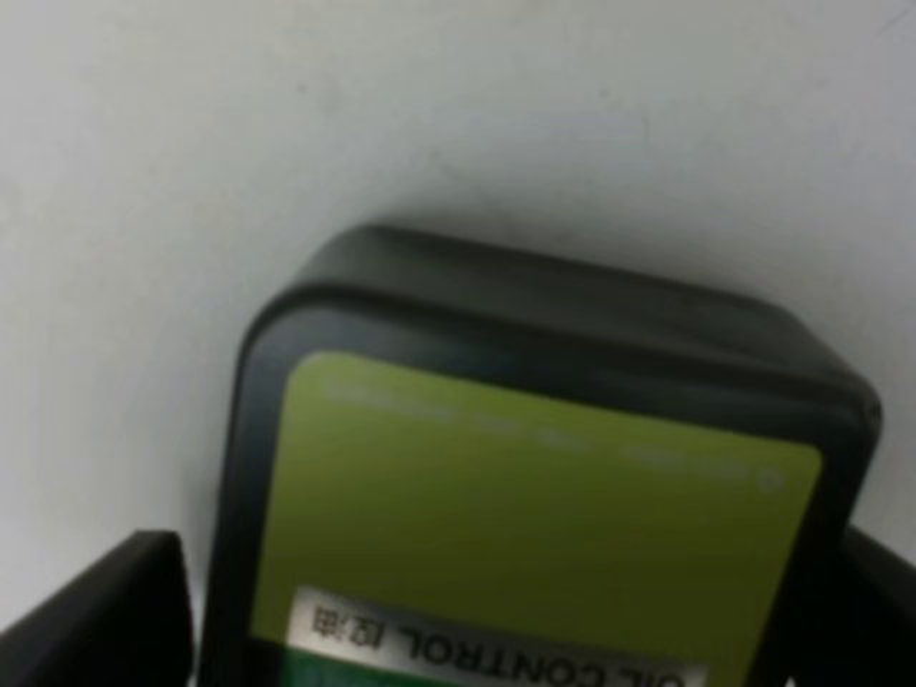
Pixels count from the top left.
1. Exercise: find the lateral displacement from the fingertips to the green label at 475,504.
left: 2mm
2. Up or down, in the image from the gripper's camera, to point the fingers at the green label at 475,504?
up
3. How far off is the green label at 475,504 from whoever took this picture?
about 88mm
